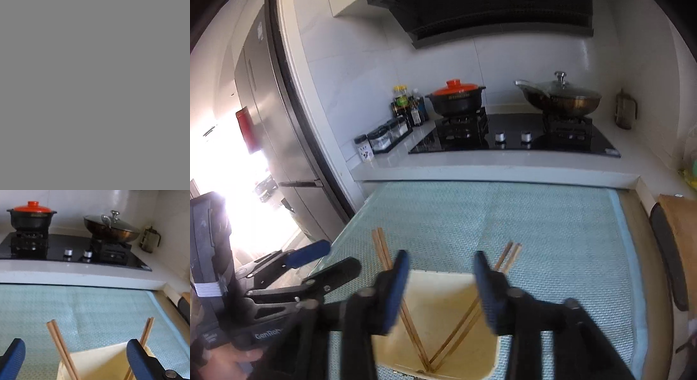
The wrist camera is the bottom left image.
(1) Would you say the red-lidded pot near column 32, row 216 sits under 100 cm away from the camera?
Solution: Yep
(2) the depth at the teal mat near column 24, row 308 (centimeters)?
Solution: 43.5 cm from the camera.
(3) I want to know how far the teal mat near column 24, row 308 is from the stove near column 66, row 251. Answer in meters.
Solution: Roughly 0.322 m in a straight line.
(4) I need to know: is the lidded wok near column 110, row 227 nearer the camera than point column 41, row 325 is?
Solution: Nope
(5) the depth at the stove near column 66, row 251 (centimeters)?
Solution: 66.3 cm.
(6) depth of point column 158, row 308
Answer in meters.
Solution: 0.602 m.
